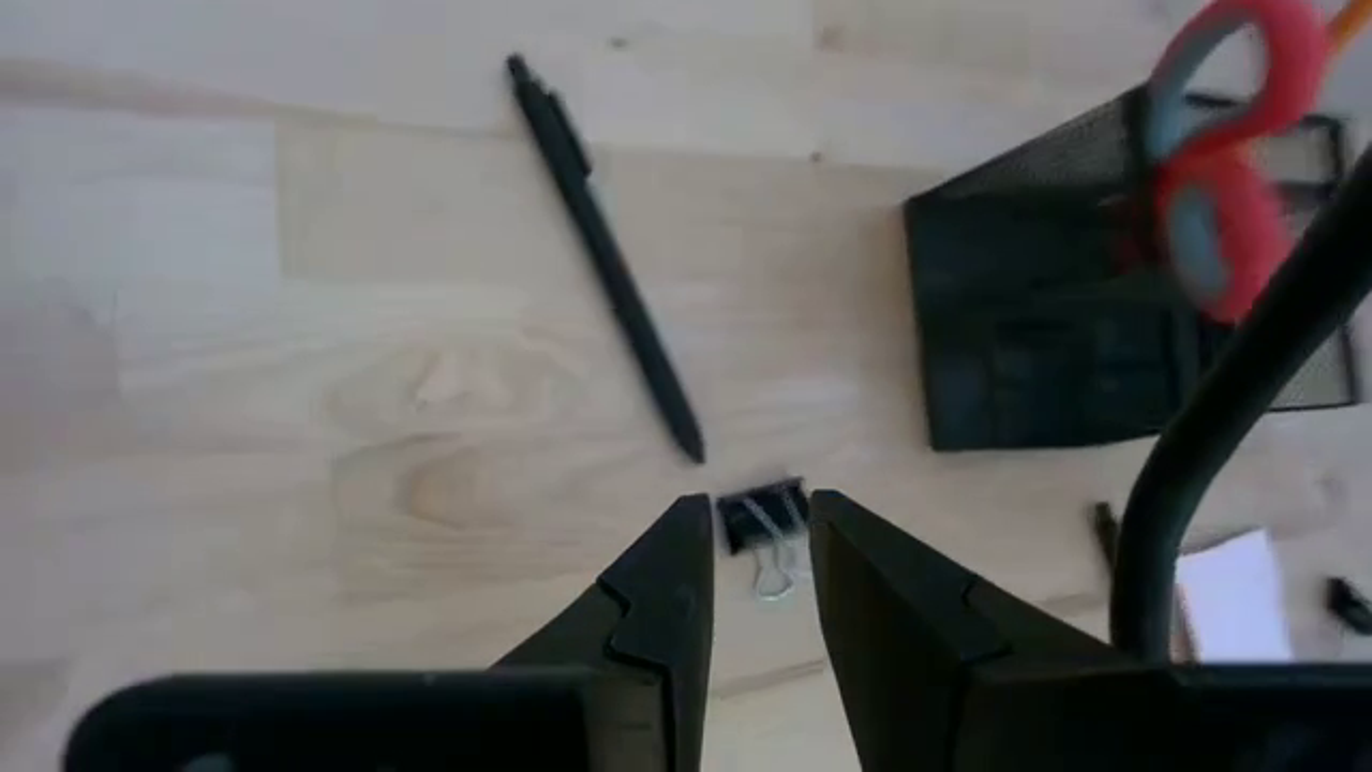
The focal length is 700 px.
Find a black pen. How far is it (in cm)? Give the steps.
Location: (541, 106)
Endpoints: (519, 57), (703, 459)
Span in pixels = √((703 − 519)² + (459 − 57)²) = 442 px
True span ≈ 14.7 cm
Distance = focal length × true span ÷ span in pixels = 700 × 14.7 ÷ 442 = 23.3 cm
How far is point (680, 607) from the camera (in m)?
0.068
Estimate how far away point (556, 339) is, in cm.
22.7
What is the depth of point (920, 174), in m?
0.289
